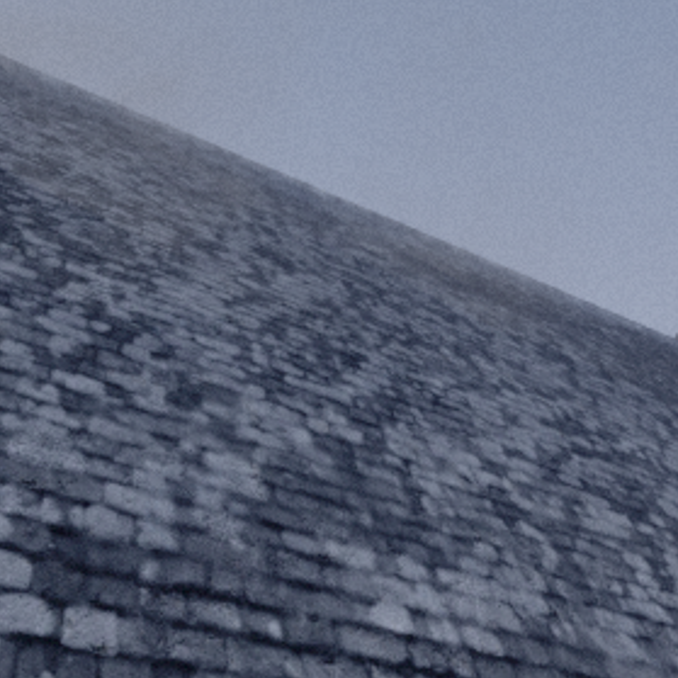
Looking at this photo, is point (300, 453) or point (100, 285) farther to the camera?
point (100, 285)

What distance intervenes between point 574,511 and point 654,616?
105 cm

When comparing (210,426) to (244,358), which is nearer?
(210,426)

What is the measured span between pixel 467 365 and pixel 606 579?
276 centimetres

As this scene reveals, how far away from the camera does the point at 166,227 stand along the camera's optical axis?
7.83m

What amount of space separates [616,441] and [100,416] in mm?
6210

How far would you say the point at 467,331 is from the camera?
959 cm

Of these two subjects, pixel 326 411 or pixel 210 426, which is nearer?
pixel 210 426

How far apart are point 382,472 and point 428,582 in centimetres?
101

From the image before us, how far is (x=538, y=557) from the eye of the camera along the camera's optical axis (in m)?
6.30

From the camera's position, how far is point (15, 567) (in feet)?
12.1

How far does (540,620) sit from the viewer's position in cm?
566

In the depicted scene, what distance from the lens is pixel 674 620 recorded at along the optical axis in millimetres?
6618

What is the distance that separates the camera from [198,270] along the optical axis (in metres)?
7.33

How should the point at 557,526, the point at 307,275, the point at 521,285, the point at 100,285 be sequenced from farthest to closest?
the point at 521,285 → the point at 307,275 → the point at 557,526 → the point at 100,285

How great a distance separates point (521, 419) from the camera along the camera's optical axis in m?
8.23

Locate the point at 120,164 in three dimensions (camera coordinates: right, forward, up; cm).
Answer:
(-255, 871, 201)

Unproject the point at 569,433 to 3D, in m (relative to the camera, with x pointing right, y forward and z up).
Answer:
(2.37, 8.56, -1.00)

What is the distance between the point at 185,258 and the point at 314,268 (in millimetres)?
1890

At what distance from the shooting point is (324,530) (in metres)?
5.18

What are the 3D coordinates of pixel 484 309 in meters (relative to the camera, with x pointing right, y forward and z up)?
(1.87, 10.66, 0.38)

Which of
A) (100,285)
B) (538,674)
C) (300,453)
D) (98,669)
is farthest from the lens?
(100,285)

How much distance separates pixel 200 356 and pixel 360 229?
5376 mm
